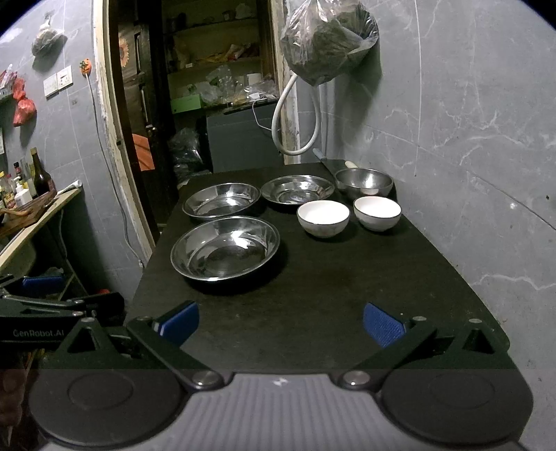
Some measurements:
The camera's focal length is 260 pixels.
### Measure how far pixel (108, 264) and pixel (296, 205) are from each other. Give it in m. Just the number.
1.14

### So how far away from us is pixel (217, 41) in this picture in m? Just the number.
1.59

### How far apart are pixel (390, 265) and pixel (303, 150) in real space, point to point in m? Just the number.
0.66

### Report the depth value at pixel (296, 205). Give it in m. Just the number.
0.48

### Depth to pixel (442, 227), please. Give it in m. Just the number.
0.36

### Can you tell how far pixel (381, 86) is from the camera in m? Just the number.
0.45

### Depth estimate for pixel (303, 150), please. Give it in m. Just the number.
0.90

